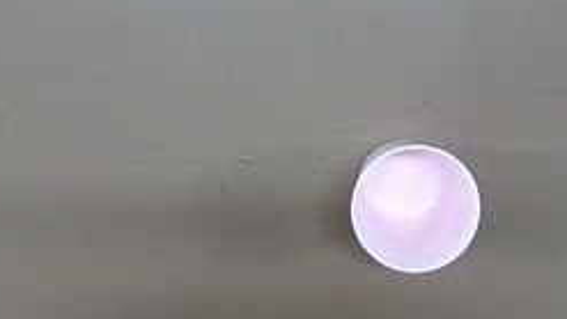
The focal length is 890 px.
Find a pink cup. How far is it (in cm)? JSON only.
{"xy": [418, 203], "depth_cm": 59.5}
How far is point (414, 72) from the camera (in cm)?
59.5
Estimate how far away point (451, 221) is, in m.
0.570
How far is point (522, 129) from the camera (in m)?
0.598
